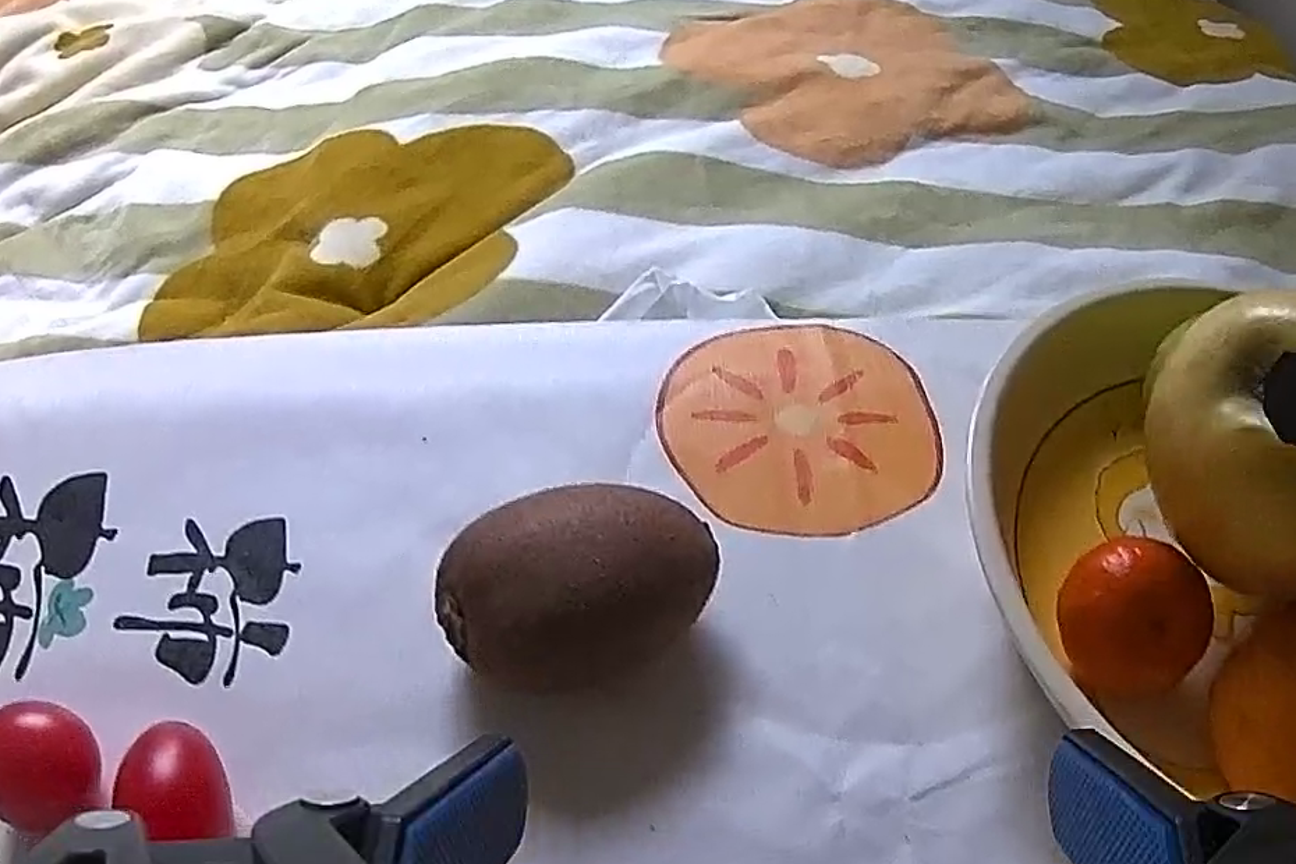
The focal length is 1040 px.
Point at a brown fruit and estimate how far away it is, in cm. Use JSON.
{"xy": [569, 584], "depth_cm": 22.8}
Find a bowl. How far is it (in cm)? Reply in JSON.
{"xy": [1057, 439], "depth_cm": 30.0}
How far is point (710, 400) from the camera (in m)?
0.307
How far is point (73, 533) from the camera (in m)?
0.252
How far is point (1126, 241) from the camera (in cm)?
69.1
